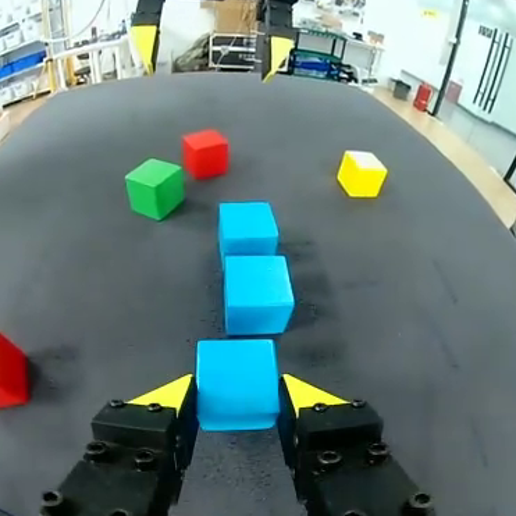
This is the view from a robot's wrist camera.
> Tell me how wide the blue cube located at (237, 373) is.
28 mm
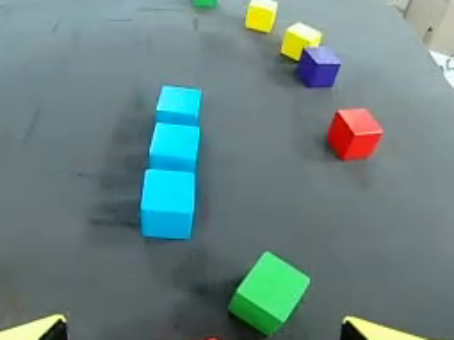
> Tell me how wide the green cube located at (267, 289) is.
32 mm
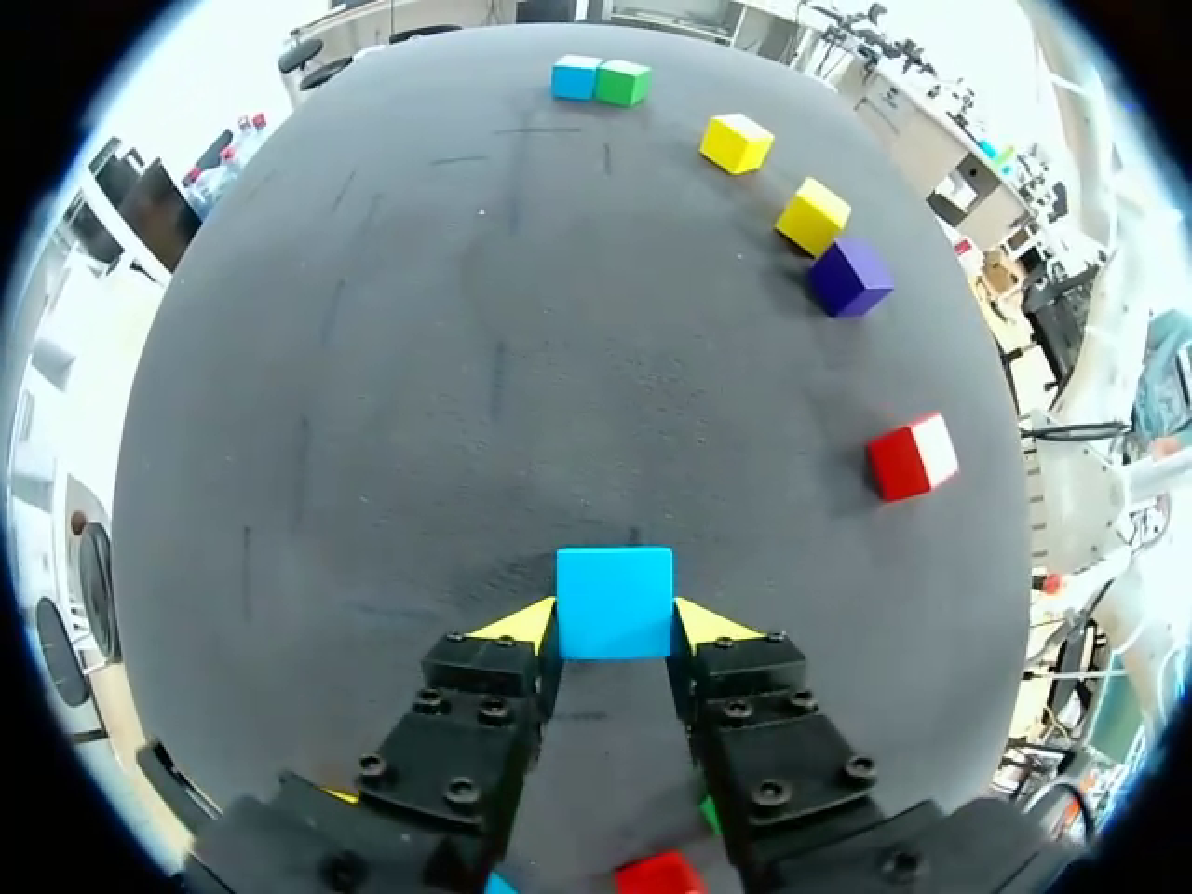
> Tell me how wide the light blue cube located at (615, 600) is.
30 mm
